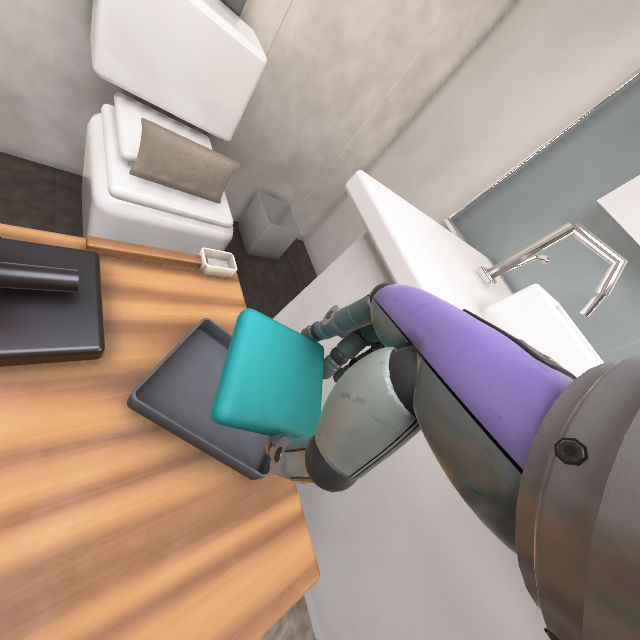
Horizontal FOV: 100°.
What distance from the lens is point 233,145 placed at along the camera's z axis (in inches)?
52.08

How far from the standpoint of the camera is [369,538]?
20.63 inches

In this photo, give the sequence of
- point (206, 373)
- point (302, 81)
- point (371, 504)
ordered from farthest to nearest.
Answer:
point (302, 81) > point (371, 504) > point (206, 373)

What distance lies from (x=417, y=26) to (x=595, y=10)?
2.132ft

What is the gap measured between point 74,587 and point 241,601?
13.3 centimetres

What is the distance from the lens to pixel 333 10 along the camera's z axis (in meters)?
1.008

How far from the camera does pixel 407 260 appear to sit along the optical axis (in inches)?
17.41

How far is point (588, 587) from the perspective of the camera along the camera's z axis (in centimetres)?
3.2

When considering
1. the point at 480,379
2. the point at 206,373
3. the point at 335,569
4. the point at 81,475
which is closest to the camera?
the point at 480,379

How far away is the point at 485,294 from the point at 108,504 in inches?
32.49

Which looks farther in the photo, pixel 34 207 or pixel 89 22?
pixel 34 207

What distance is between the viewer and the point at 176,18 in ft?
2.461

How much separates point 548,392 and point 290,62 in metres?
1.526

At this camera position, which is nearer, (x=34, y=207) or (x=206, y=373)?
(x=206, y=373)

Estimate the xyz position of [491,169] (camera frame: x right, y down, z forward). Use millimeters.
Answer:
(808, -709, 1243)

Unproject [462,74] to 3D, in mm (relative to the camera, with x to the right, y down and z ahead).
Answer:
(721, -1242, 1335)

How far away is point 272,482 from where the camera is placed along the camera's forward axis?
0.308 metres

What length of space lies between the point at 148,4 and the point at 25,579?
46.70 inches

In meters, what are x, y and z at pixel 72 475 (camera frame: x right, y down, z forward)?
(-0.199, 0.125, 0.212)

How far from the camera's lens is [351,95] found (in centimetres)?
130.2

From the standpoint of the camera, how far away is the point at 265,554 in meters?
0.269

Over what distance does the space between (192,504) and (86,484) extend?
8.8 cm

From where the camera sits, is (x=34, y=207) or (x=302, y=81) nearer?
(x=34, y=207)
